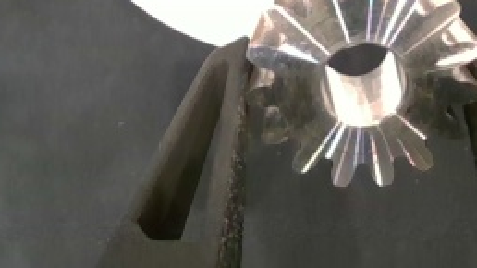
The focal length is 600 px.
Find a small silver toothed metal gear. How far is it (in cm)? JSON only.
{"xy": [357, 113], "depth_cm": 11.0}
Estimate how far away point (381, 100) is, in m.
0.111
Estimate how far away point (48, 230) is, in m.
0.211
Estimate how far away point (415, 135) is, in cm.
11.1
